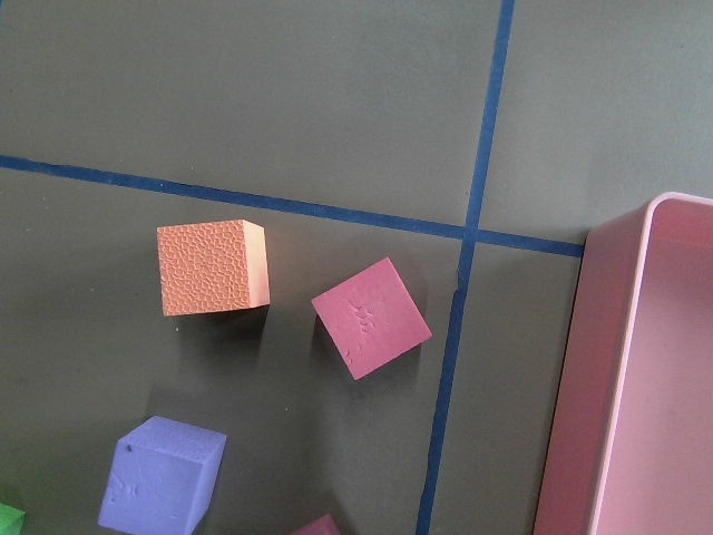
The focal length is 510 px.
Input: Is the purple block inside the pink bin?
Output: No, it's outside the bin.
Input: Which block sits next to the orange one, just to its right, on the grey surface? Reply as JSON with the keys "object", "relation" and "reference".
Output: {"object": "pink block", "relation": "next to", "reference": "orange block"}
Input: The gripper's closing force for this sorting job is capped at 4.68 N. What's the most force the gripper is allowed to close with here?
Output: The gripper's closing force is capped at 4.68 N.
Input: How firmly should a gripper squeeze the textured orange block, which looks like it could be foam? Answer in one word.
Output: Gently
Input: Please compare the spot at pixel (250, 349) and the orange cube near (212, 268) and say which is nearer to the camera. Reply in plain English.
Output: Pretty sure it's the orange cube near (212, 268).
